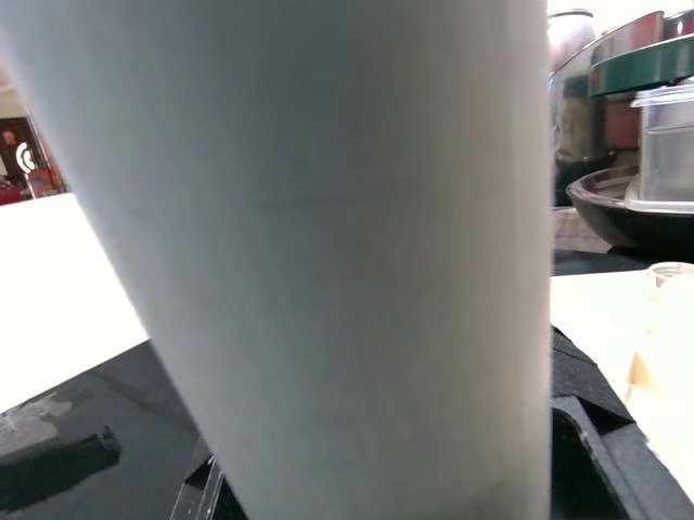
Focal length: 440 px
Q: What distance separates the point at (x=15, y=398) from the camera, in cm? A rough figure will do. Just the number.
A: 46
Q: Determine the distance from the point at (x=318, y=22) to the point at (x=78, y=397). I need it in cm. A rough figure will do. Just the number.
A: 52
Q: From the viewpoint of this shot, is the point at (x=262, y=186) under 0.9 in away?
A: No.
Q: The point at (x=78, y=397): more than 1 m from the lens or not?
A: No.
